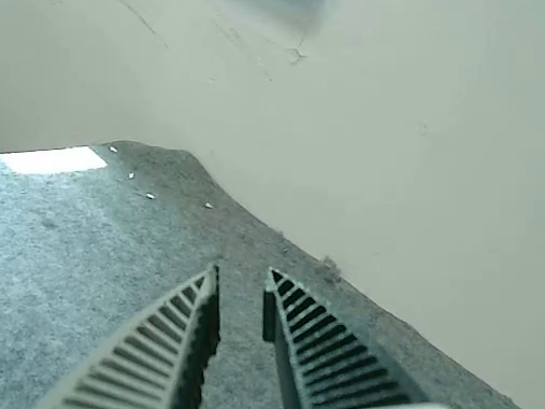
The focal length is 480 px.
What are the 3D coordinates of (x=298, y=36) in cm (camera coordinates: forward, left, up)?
(52.4, -2.8, 18.2)

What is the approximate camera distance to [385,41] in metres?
0.48

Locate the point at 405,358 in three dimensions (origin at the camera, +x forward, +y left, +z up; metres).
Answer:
(0.450, -0.123, -0.143)

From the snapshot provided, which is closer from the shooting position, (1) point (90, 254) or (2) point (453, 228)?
(1) point (90, 254)

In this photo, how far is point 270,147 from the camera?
22.31 inches

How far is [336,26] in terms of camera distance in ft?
1.64

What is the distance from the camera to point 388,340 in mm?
465

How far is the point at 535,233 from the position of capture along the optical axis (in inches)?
17.10

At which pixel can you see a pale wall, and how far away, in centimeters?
(448, 104), 45.5 centimeters

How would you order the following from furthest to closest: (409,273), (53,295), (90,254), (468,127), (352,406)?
(409,273) > (468,127) > (90,254) > (53,295) > (352,406)

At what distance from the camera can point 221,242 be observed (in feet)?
1.65

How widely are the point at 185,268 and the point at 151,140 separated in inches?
11.27

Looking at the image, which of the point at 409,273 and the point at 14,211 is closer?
the point at 14,211

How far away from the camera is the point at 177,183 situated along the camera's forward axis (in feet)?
1.88

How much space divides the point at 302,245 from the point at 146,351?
470mm

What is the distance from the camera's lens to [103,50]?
690mm

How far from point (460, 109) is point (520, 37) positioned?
7.5cm

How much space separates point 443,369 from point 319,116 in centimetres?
28.2
